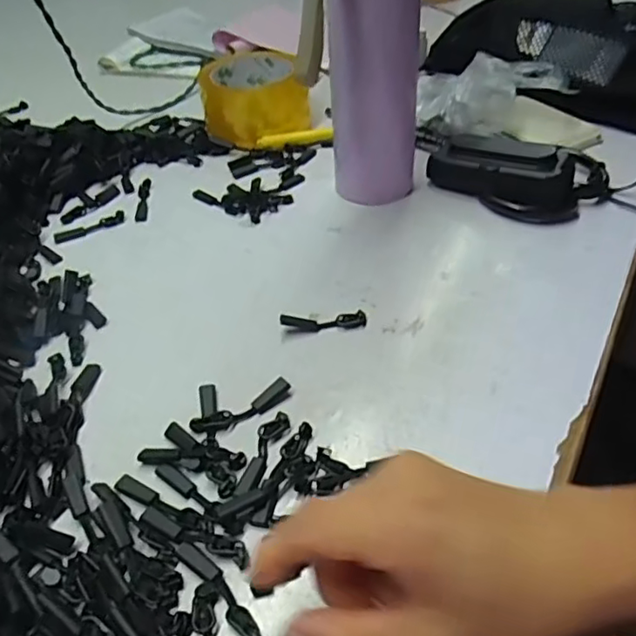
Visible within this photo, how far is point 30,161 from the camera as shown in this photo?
0.485 m

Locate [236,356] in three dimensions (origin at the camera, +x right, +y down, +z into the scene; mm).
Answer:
(-50, 24, 365)

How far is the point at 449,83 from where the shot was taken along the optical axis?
53.9 cm

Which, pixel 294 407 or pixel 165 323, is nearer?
pixel 294 407

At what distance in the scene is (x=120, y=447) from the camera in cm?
31.8

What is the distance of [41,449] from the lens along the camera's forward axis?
307mm

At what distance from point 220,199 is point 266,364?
0.633 feet

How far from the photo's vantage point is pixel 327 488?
29.0 centimetres

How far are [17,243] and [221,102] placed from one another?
21.8cm

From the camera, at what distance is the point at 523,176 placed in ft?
1.435

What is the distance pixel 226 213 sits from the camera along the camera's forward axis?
0.479 metres

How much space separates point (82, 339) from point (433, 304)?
0.739 feet

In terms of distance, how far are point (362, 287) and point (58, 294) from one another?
0.208m

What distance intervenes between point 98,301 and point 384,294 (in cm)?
19.6

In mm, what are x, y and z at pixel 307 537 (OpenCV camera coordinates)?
(-3, 73, 197)

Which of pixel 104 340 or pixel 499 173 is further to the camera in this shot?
pixel 499 173

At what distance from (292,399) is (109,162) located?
31.3 cm

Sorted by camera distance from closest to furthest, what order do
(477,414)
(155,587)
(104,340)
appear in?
(155,587)
(477,414)
(104,340)

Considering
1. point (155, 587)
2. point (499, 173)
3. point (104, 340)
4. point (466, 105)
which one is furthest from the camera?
point (466, 105)

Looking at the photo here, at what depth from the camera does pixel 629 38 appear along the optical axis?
528 mm

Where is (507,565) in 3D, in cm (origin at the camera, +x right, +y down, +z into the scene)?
(5.9, 7.8, 18.6)

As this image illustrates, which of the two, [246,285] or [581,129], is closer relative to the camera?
[246,285]

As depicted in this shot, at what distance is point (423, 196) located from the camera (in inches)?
18.95
